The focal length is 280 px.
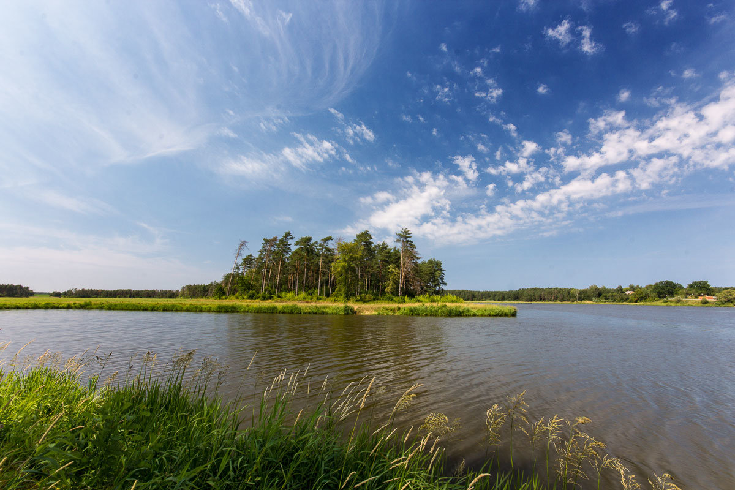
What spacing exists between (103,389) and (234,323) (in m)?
28.4

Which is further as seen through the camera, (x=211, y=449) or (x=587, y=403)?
(x=587, y=403)

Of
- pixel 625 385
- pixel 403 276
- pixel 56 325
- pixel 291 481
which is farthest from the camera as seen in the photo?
pixel 403 276

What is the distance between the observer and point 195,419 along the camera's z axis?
458 cm

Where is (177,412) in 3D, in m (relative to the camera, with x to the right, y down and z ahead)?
(-3.28, 2.89, 4.90)

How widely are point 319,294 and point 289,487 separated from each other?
76.8 m

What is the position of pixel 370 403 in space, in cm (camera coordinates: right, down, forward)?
(9, 519, 927)

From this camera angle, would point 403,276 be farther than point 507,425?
Yes

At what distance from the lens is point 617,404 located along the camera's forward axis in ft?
32.8

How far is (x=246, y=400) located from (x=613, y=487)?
9.50m

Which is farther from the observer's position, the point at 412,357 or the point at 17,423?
the point at 412,357

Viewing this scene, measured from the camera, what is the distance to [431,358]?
640 inches

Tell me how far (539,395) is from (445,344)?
10.4m

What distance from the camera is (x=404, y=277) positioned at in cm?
7500

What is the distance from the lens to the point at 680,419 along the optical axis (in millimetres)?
8992

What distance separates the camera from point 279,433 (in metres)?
4.47

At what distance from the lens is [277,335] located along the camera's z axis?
930 inches

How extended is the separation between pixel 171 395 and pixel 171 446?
1.97 m

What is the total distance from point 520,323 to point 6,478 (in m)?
44.7

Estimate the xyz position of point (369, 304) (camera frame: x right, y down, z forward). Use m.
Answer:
(0.33, 12.86, 61.72)

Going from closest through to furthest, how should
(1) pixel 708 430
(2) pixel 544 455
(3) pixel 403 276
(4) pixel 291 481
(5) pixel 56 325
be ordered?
(4) pixel 291 481, (2) pixel 544 455, (1) pixel 708 430, (5) pixel 56 325, (3) pixel 403 276

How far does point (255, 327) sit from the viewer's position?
28.6 m

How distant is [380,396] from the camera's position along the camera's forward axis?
10055 millimetres
